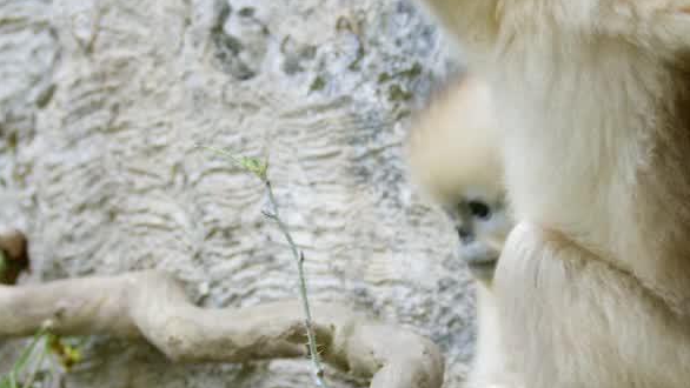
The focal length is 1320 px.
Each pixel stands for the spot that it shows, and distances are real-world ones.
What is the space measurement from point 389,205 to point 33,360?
1578 mm

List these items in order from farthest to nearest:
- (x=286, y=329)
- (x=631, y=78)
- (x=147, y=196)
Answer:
1. (x=147, y=196)
2. (x=286, y=329)
3. (x=631, y=78)

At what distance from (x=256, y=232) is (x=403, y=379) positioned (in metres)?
1.20

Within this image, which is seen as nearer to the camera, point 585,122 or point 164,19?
point 585,122

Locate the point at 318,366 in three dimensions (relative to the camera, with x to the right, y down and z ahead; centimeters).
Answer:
(-5, 35, 266)

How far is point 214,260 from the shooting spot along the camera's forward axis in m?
4.76

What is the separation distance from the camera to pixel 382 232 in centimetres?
446

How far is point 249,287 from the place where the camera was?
15.4ft

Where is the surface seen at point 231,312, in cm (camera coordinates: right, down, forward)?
(-37, 39, 435)

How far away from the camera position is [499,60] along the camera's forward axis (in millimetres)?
2656

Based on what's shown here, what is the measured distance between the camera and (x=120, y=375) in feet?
16.3

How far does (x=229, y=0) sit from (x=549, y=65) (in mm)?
2507

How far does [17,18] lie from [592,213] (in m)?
3.37

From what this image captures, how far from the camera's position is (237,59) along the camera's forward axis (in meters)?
4.80

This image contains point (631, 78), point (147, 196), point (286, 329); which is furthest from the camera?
point (147, 196)

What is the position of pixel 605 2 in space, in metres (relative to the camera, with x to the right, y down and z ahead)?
(0.46, -0.34, 2.34)

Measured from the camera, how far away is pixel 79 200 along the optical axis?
506cm

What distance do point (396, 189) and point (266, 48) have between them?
2.39ft

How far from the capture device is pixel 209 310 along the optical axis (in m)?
4.41

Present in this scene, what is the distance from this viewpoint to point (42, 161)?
17.0 feet

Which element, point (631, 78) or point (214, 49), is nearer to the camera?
point (631, 78)

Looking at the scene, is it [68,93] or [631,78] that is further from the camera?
[68,93]

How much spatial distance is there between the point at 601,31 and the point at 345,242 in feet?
7.31
